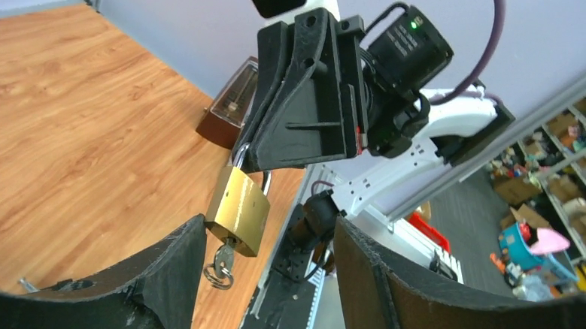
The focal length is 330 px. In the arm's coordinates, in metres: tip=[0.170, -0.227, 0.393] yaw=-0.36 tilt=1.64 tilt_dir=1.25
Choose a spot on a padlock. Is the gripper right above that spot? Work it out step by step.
Padlock: pixel (237, 209)
Where the gripper would land: (258, 233)
Offset right in the image ≈ -0.015 m
Offset up in the image ≈ 0.003 m
Image right, in the arm's axes = (cos(yaw), sin(yaw)) = (cos(-0.36), sin(-0.36)) = (0.936, -0.352)
Image up, in the arm's axes = (-sin(yaw), cos(yaw)) = (0.352, 0.936)
Move = offset right × image right + offset up × image up = -0.015 × (0.936, -0.352) + 0.003 × (0.352, 0.936) = (-0.013, 0.008) m
New position = tip + move = (0.170, -0.227) + (-0.013, 0.008) = (0.157, -0.219) m
Distance to move = √((-0.013)² + 0.008²) = 0.015 m
Lined up (within 0.02 m)? 0.015 < 0.02, so yes
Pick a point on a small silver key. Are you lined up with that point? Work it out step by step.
Small silver key: pixel (223, 259)
Where the gripper would land: (258, 233)
Offset right in the image ≈ -0.012 m
Offset up in the image ≈ -0.012 m
Image right, in the arm's axes = (cos(yaw), sin(yaw)) = (cos(-0.36), sin(-0.36)) = (0.936, -0.352)
Image up, in the arm's axes = (-sin(yaw), cos(yaw)) = (0.352, 0.936)
Move = offset right × image right + offset up × image up = -0.012 × (0.936, -0.352) + (-0.012) × (0.352, 0.936) = (-0.015, -0.007) m
New position = tip + move = (0.170, -0.227) + (-0.015, -0.007) = (0.155, -0.234) m
Distance to move = √((-0.015)² + (-0.007)²) = 0.017 m
Lined up (within 0.02 m)? 0.017 < 0.02, so yes
